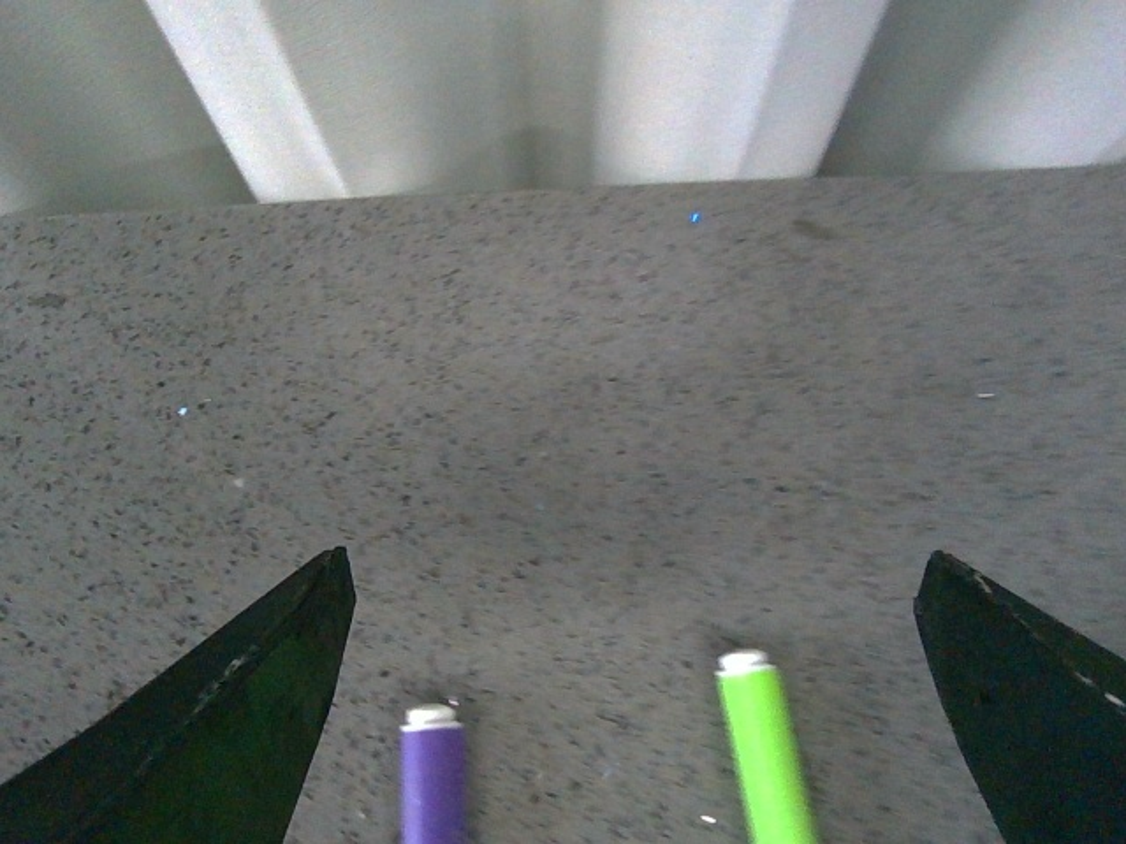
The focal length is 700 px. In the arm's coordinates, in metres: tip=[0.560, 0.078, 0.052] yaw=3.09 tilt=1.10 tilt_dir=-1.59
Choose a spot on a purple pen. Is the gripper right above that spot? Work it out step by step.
Purple pen: at (435, 781)
Going straight down, the gripper lands at: (604, 727)
Offset right in the image: about -0.044 m
Offset up in the image: about -0.015 m
Image right, in the arm's axes = (cos(yaw), sin(yaw)) = (cos(3.09), sin(3.09)) = (-0.999, 0.052)
Image up, in the arm's axes = (-sin(yaw), cos(yaw)) = (-0.052, -0.999)
Move = offset right * image right + offset up * image up = -0.044 * (-0.999, 0.052) + (-0.015) * (-0.052, -0.999) = (0.045, 0.013) m
Target = tip + move = (0.560, 0.078) + (0.045, 0.013) = (0.605, 0.091) m
Distance to move = sqrt(0.045^2 + 0.013^2) = 0.047 m
Lined up (within 0.02 m)? 0.047 >= 0.02, so no
